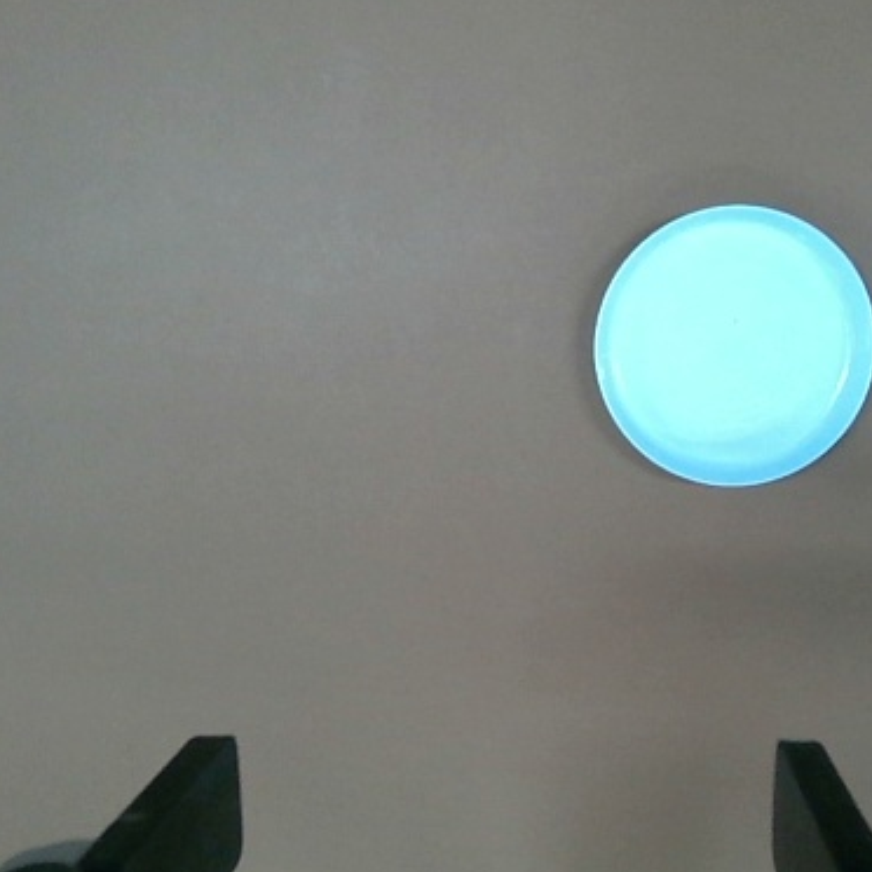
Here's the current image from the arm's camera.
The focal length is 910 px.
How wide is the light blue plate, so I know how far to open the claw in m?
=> 0.187 meters
